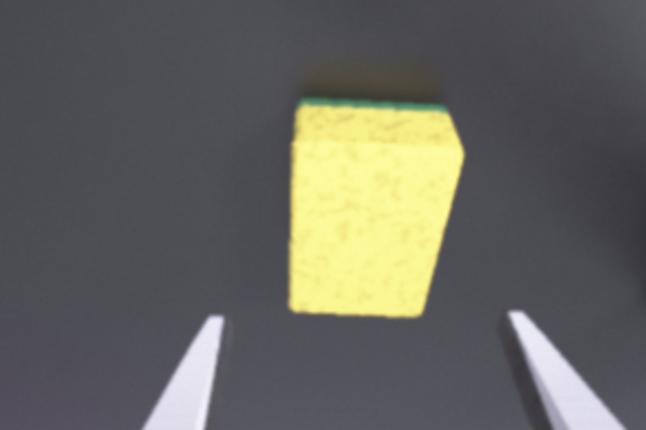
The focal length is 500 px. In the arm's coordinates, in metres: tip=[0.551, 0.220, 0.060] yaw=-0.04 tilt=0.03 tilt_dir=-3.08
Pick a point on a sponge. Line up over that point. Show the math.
Sponge: at (368, 203)
Where the gripper would land: (348, 79)
Error right in the image ≈ 0.009 m
Error up in the image ≈ -0.040 m
Image right, in the arm's axes = (cos(yaw), sin(yaw)) = (cos(-0.04), sin(-0.04)) = (0.999, -0.040)
Image up, in the arm's axes = (-sin(yaw), cos(yaw)) = (0.040, 0.999)
Move = error right × image right + error up × image up = 0.009 × (0.999, -0.040) + (-0.040) × (0.040, 0.999) = (0.007, -0.040) m
New position = tip + move = (0.551, 0.220) + (0.007, -0.040) = (0.558, 0.180) m
Distance to move = √(0.007² + (-0.040)²) = 0.041 m
Already lined up (within 0.02 m)? 0.041 ≥ 0.02, so no
